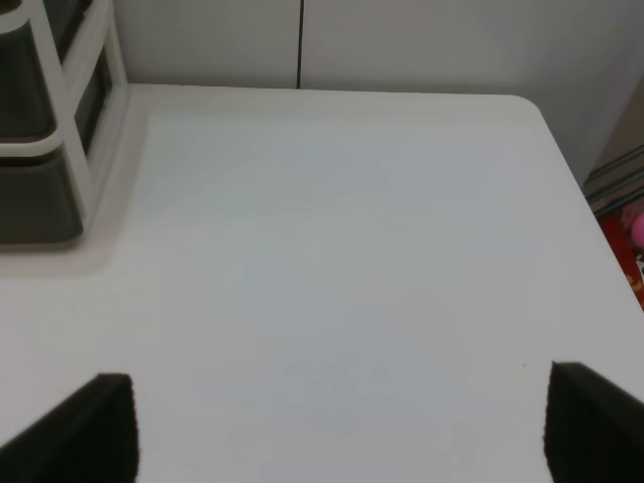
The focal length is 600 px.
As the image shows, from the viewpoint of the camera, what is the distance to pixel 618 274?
510 mm

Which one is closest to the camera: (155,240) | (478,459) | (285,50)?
(478,459)

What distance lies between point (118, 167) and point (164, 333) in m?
0.20

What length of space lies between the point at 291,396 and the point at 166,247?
0.17 meters

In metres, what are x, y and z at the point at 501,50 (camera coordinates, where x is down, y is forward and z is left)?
(-0.215, 0.675, -0.200)

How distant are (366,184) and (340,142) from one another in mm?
68

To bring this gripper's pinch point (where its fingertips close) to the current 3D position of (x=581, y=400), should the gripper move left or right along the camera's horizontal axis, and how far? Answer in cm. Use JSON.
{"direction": "right", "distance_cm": 4.3}

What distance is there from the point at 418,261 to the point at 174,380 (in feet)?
0.71

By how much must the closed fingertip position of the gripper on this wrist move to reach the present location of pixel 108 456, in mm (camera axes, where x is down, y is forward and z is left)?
(8, -6, 44)

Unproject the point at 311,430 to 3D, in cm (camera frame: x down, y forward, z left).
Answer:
(12.0, 39.6, 0.5)

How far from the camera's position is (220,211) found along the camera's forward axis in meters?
0.53

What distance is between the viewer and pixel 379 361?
43.5 cm

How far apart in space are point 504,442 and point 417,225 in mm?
202

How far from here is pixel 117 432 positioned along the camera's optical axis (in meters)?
0.12

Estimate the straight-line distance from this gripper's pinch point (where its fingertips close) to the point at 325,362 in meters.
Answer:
0.32

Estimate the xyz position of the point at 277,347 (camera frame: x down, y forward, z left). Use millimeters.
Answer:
(74, 438, 31)

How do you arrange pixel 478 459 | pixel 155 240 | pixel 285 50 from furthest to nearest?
pixel 285 50 → pixel 155 240 → pixel 478 459

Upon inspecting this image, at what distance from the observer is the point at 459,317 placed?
467mm

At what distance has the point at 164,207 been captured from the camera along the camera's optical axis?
0.53 metres

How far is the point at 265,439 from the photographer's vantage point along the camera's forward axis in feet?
1.28

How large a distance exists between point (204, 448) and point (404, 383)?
140 mm

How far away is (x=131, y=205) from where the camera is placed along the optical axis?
1.746 feet

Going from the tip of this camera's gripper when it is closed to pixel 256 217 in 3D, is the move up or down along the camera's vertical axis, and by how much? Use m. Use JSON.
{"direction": "up", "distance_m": 0.055}

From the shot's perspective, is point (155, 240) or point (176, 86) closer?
point (155, 240)

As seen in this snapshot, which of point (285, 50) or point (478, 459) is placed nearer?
point (478, 459)

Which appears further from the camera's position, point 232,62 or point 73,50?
point 232,62

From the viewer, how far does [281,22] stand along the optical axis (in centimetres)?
63.2
